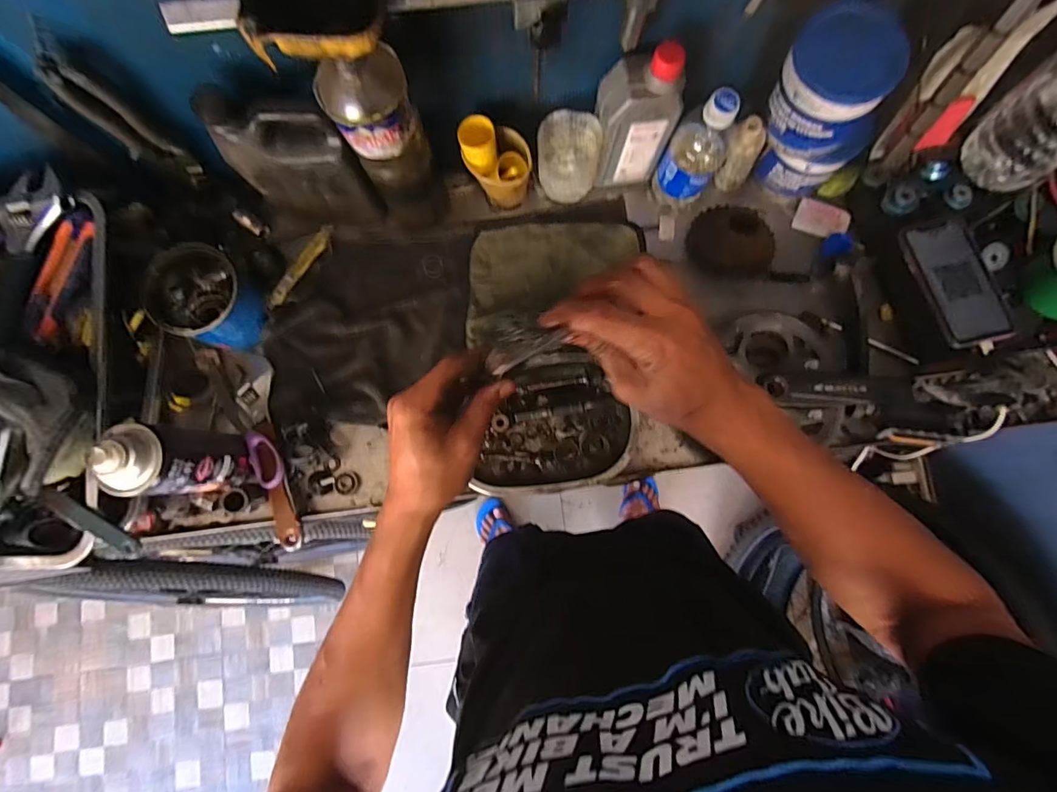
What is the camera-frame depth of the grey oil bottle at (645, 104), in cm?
54.1
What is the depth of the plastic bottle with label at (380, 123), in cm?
51.0
